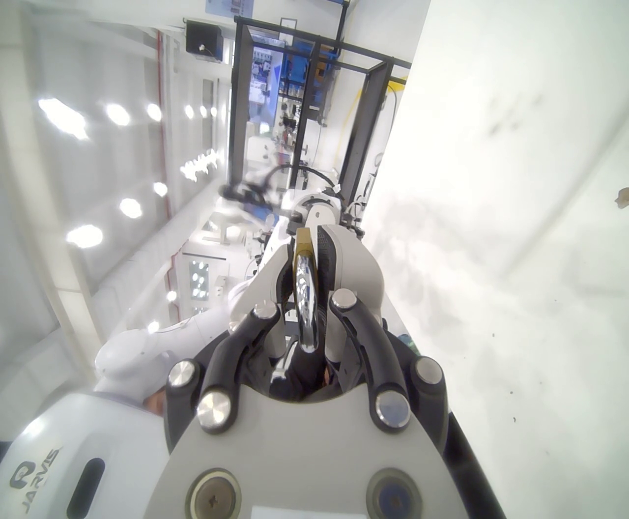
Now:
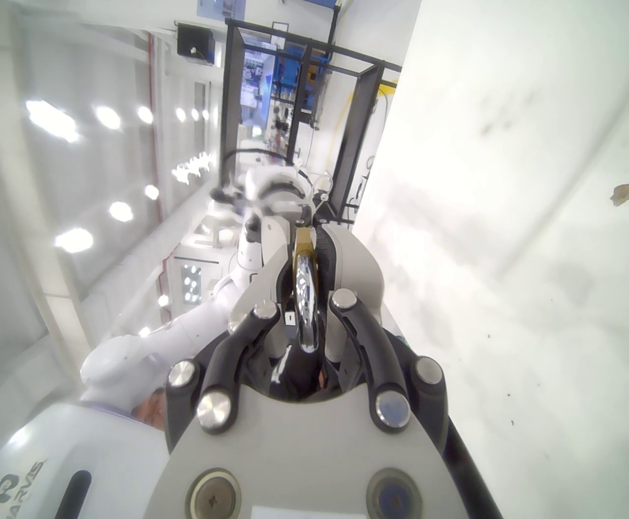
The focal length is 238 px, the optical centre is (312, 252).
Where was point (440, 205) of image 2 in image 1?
[447, 205]
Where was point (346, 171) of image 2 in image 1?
[354, 168]
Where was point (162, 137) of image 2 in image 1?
[171, 134]
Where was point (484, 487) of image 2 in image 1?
[486, 481]
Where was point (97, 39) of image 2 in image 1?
[107, 36]
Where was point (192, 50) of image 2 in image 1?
[201, 47]
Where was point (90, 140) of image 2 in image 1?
[100, 137]
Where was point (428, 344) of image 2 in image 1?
[433, 341]
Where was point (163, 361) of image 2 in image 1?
[174, 358]
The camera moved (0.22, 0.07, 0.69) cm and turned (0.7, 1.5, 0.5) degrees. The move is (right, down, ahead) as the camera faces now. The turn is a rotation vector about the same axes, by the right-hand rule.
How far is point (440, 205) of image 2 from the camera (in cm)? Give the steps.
In image 1: (447, 205)
Lens distortion: small
Corrected for the turn = (447, 205) rotated by (-0.7, -1.5, -0.5) degrees = (438, 208)
Disparity in y = 208 - 205 = 3 px, too small to triangulate
Depth ≈ 29.5 cm
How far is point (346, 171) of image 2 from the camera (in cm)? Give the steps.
In image 1: (354, 168)
Lens distortion: small
Corrected for the turn = (354, 168) rotated by (-0.7, -1.5, -0.5) degrees = (347, 171)
Disparity in x = 347 - 346 = 1 px, too small to triangulate
Depth ≈ 127.3 cm
